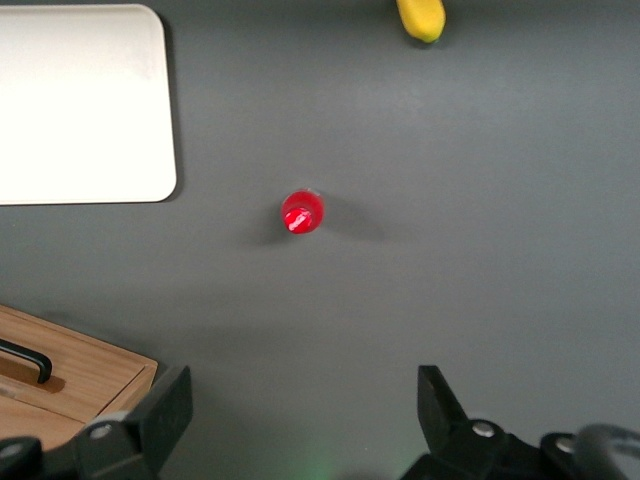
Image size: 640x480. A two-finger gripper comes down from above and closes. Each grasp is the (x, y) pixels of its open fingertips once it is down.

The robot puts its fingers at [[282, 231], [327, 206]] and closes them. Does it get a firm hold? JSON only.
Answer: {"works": true}

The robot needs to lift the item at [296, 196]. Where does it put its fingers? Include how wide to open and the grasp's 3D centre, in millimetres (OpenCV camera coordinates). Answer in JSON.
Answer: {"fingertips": [[299, 244], [303, 184]], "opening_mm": 79, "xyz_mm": [-30, -33, 501]}

